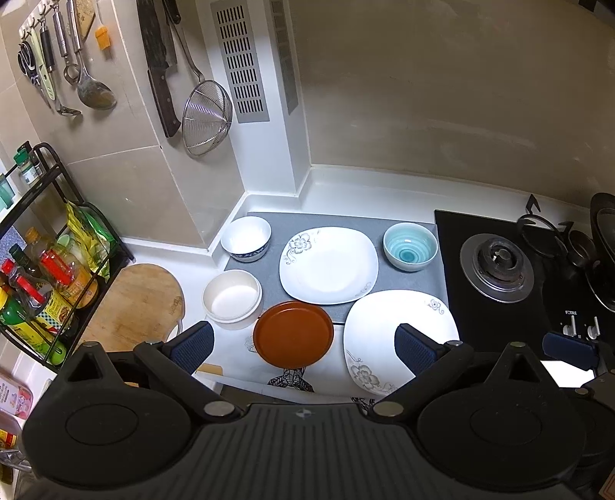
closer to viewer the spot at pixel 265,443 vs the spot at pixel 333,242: The spot at pixel 265,443.
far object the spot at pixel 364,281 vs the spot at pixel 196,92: The spot at pixel 364,281.
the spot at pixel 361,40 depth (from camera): 51.0 cm.
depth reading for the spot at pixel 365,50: 52.6 cm.
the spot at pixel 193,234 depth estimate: 60.2 cm.
